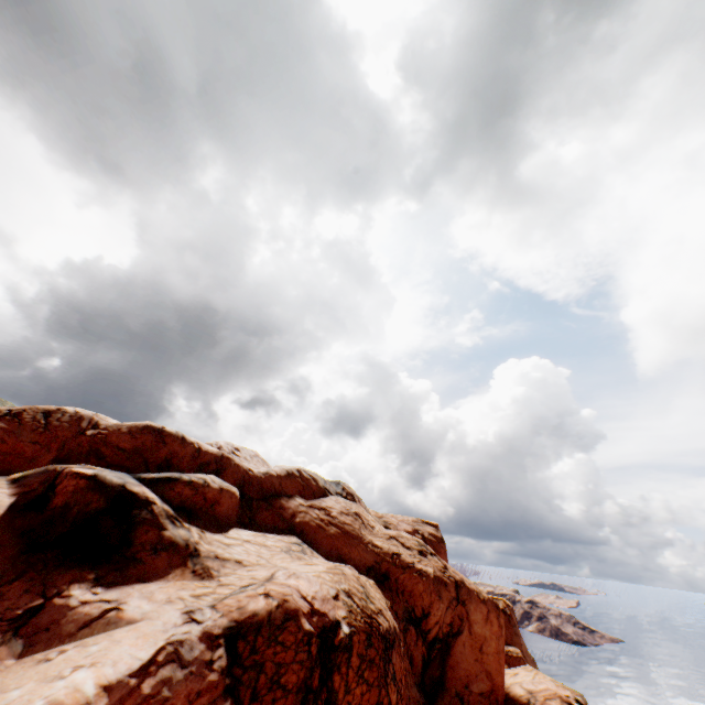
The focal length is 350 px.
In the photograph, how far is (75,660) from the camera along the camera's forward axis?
11562mm

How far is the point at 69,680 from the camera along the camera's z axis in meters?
10.4

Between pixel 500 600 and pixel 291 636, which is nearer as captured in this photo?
pixel 291 636

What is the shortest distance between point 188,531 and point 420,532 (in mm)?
28420

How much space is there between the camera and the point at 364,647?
15.3m

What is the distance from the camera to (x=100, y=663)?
36.3 feet

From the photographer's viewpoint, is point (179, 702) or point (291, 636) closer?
point (179, 702)

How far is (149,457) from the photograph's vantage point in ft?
82.7

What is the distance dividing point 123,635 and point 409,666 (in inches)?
705

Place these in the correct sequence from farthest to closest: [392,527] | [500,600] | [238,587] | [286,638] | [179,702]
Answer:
[500,600] → [392,527] → [238,587] → [286,638] → [179,702]

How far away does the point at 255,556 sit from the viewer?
20.2 metres

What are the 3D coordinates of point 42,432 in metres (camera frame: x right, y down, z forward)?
(-20.91, 5.38, 23.77)

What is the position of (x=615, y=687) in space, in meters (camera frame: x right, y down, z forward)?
(59.11, 75.47, 79.31)

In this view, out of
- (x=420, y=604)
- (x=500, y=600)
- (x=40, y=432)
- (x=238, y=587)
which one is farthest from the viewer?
(x=500, y=600)

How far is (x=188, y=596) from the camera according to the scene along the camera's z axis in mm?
15602

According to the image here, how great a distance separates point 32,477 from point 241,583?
1348cm

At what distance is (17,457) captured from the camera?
74.4 ft

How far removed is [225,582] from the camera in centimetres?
1697

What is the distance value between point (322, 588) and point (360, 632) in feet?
8.45

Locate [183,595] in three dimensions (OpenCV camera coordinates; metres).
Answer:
(-7.50, 10.77, 15.63)

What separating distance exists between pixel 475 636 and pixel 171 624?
27036 mm

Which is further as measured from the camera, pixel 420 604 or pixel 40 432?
pixel 420 604

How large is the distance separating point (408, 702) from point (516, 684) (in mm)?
19199
